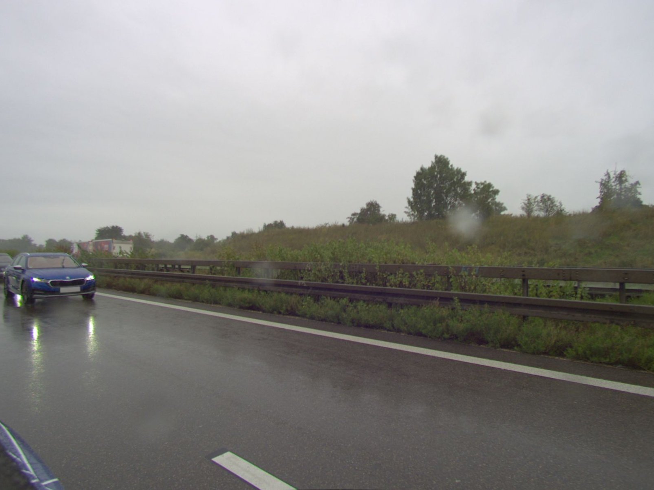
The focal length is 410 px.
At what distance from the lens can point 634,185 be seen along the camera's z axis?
5395cm

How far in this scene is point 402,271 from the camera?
7701mm

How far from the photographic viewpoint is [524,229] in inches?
1347

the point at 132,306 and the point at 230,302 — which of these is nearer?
the point at 230,302

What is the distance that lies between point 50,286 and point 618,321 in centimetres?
1387

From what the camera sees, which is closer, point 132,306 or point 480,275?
point 480,275

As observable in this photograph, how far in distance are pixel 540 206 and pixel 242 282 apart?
3361 centimetres

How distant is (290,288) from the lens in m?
9.93

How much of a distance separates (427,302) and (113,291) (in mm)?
13623

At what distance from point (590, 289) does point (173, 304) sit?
11.2 meters

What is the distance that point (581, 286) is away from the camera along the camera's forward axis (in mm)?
7674

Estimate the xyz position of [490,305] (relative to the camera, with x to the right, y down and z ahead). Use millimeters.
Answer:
(2646, 955, 6518)

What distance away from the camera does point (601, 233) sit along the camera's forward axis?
29.3 m

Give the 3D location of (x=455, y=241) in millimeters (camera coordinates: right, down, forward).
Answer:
(11584, -268, 36323)

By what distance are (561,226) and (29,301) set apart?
34358 millimetres

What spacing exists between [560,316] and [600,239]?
28.1 metres

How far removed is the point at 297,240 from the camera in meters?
53.4

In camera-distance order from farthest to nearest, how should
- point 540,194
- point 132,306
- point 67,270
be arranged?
1. point 540,194
2. point 67,270
3. point 132,306

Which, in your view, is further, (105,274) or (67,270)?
(105,274)

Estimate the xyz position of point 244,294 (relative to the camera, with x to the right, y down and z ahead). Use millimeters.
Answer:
(-2216, 1289, 11054)

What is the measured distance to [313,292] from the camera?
9.27 m

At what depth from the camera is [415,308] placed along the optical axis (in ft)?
26.5

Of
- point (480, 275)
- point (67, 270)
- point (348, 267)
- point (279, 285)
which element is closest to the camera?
point (480, 275)
